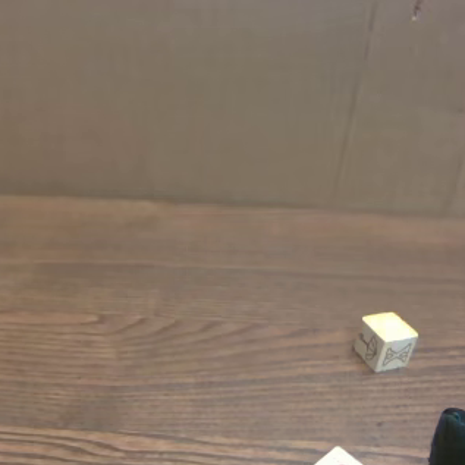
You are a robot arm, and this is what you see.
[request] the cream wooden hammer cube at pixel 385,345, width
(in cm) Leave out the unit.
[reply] 4.6
